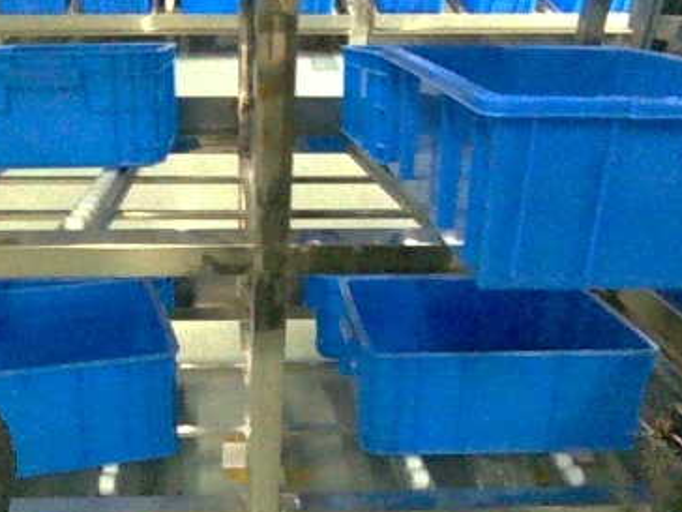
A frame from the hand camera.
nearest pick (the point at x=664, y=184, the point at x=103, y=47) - the point at x=664, y=184
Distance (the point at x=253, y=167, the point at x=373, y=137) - 44.2 cm
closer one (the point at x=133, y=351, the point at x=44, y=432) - the point at x=44, y=432
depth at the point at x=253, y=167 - 77.0 cm
